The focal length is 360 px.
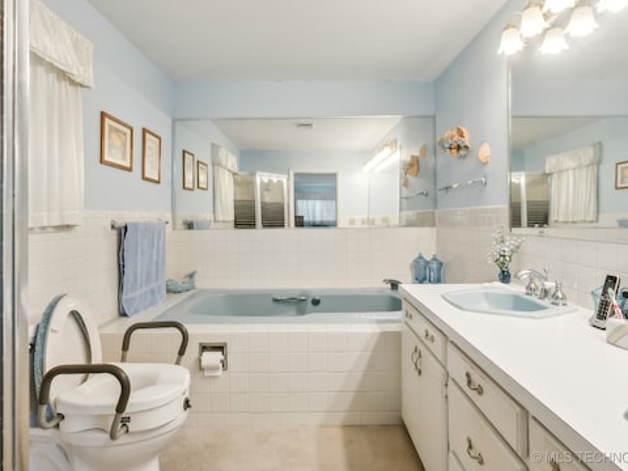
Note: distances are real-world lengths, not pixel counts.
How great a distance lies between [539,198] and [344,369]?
1.38 meters

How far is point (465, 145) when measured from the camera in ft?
8.28

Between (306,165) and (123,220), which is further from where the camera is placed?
(306,165)

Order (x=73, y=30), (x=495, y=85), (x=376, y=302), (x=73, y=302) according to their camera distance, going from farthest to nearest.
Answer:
(x=376, y=302) → (x=495, y=85) → (x=73, y=30) → (x=73, y=302)

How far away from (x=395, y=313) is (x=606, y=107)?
1563 mm

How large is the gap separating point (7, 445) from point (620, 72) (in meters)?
2.08

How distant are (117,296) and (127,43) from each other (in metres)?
1.68

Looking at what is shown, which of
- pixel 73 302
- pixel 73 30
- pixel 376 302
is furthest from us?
pixel 376 302

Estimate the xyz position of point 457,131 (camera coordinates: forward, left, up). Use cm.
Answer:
(257, -101, 73)

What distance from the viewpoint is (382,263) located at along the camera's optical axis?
326 centimetres

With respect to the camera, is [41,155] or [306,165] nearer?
[41,155]

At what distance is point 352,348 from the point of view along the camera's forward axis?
2110 mm

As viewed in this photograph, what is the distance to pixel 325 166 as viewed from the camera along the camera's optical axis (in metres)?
3.34

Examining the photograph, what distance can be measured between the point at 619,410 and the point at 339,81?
2999 millimetres

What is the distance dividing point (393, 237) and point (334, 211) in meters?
0.58

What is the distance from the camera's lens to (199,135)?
10.4 ft

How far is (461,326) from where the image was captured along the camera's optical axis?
4.00 feet

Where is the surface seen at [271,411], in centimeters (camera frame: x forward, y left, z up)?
(211, 25, -102)

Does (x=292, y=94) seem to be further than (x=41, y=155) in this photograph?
Yes

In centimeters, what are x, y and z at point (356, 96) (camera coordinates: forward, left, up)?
(317, -37, 121)

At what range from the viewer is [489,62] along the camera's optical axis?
224cm

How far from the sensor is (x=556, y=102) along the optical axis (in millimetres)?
1658

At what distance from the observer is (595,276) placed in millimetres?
1423
